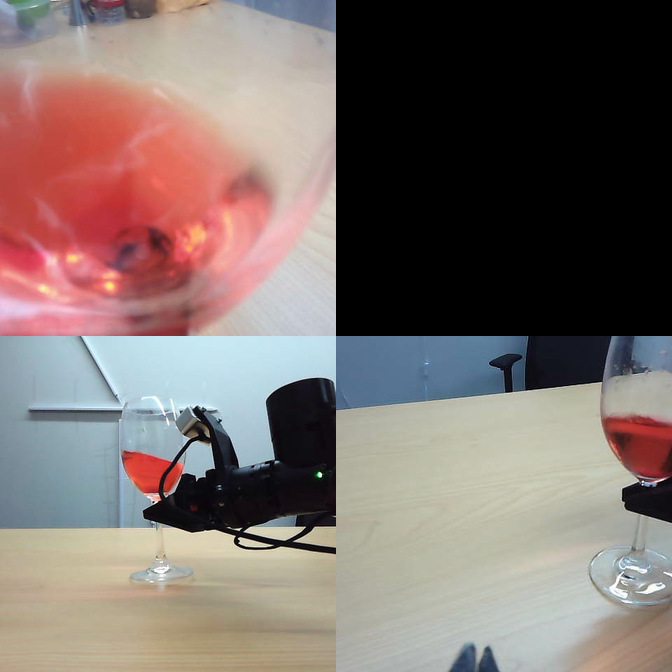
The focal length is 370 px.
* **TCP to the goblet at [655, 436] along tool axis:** 6.1 in
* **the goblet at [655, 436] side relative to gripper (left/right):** Right
